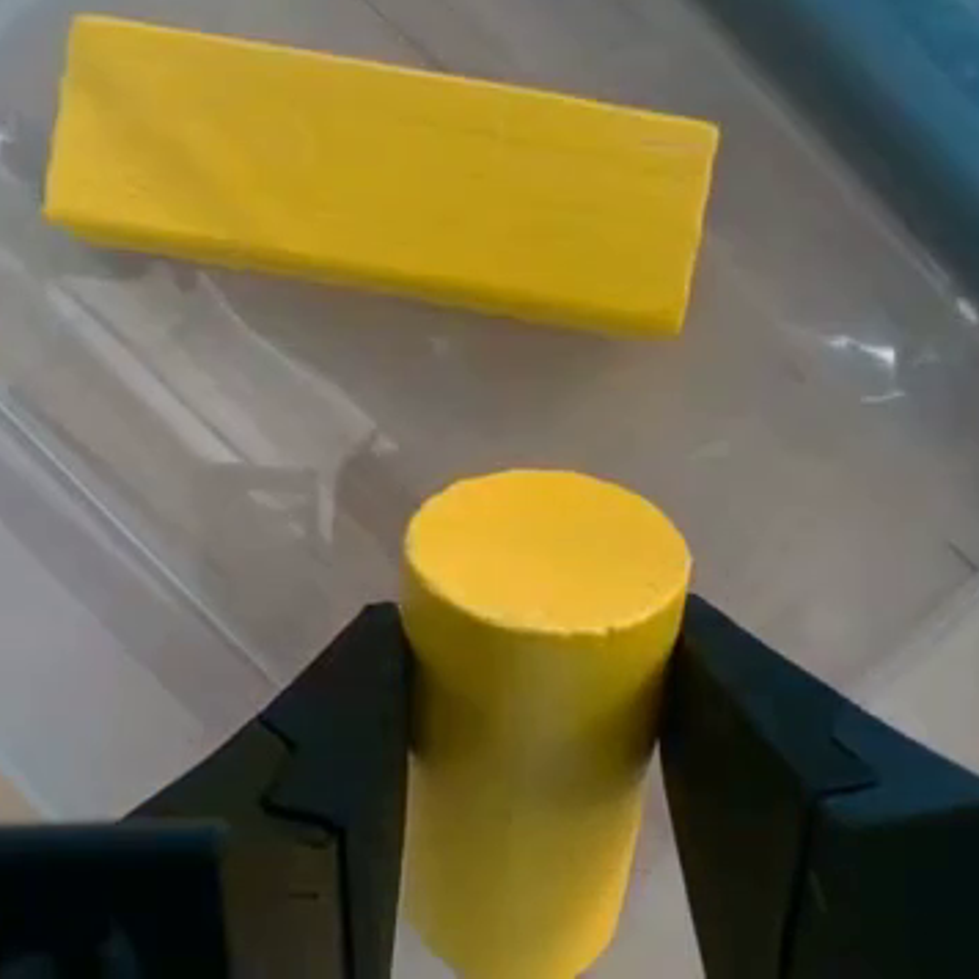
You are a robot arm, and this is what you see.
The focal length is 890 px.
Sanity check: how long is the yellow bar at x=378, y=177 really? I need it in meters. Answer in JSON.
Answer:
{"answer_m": 0.09}
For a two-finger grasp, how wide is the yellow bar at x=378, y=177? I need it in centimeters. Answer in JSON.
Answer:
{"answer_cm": 3}
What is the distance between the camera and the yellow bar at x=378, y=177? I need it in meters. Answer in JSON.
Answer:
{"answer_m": 0.12}
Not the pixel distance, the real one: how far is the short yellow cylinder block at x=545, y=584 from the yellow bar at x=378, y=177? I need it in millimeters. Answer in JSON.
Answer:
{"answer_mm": 64}
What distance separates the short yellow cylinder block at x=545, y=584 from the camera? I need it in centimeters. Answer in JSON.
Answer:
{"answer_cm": 9}
